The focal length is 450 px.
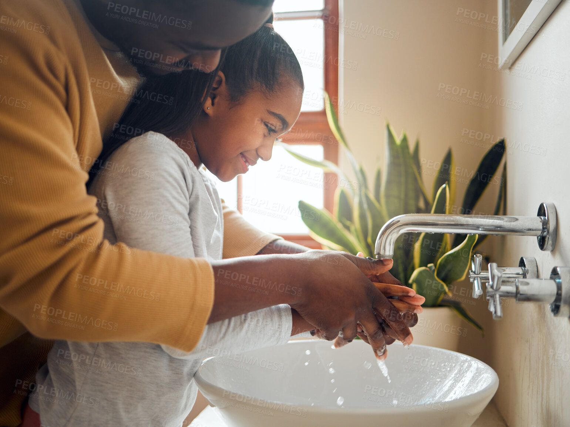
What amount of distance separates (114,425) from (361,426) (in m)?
0.29

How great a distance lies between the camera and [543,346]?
66 cm

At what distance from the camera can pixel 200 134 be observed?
71cm

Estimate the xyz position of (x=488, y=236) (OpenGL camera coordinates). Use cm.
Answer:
(49, -5, -110)

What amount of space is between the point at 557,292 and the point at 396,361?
31 centimetres

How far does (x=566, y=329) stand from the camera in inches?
22.6

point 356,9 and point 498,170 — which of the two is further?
point 356,9

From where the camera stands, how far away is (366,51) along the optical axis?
4.66 feet

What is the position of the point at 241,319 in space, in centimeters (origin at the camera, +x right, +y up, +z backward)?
(-5, -12, -51)

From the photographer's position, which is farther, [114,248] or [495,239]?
[495,239]

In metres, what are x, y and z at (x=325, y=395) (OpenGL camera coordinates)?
(0.07, -0.31, -0.77)

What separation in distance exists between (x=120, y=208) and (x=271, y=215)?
106cm

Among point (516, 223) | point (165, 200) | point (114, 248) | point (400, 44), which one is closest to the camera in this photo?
point (114, 248)

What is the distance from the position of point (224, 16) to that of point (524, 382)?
29.0 inches

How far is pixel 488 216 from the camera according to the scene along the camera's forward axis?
64 cm

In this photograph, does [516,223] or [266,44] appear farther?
[266,44]

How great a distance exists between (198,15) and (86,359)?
0.41m

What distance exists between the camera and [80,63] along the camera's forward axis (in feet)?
1.52

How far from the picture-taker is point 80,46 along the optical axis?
0.48m

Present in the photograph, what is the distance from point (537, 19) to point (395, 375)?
590 millimetres

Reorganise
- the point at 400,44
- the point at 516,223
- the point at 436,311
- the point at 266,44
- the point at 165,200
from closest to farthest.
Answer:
the point at 165,200 < the point at 516,223 < the point at 266,44 < the point at 436,311 < the point at 400,44

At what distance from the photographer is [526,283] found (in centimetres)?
56

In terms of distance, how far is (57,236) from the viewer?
0.39 metres
